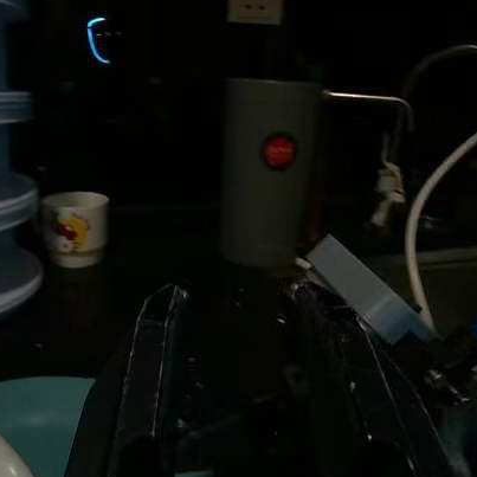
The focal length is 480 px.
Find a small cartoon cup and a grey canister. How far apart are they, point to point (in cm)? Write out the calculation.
Small cartoon cup: at (73, 218), depth ~ 58.9 cm
Grey canister: at (263, 150), depth ~ 60.0 cm
Difference in the image plane ~ 24.7 cm
Depth difference = 60.0 - 58.9 = 1.1 cm
Total distance = sqrt(difference in the image plane**2 + depth difference**2) = sqrt(24.7**2 + 1.1**2) = 24.7 cm
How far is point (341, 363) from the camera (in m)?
0.077
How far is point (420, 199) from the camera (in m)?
0.642
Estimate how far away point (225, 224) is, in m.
0.654
